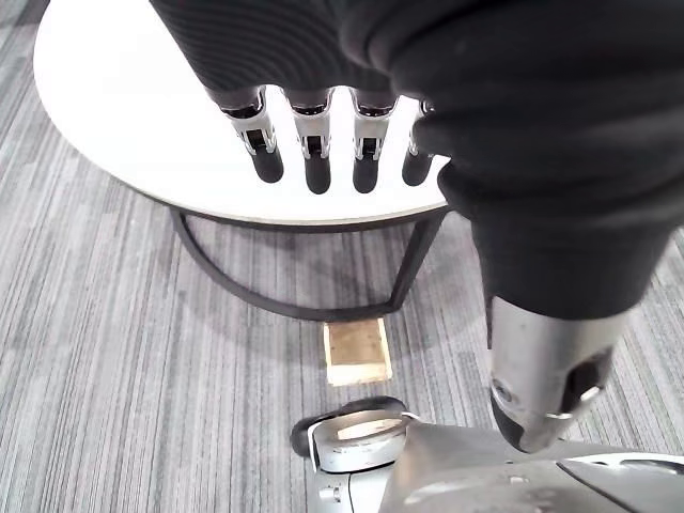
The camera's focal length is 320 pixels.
Find the distance between pixel (237, 149) and pixel (577, 479).
a) 539mm
b) 914mm
c) 318mm
d) 1551mm
c
How far into the scene is pixel (339, 330), counting from the camera?
a) 1232mm
b) 591mm
b
What is the depth value of pixel (237, 149)?
a) 160mm
b) 283mm
b
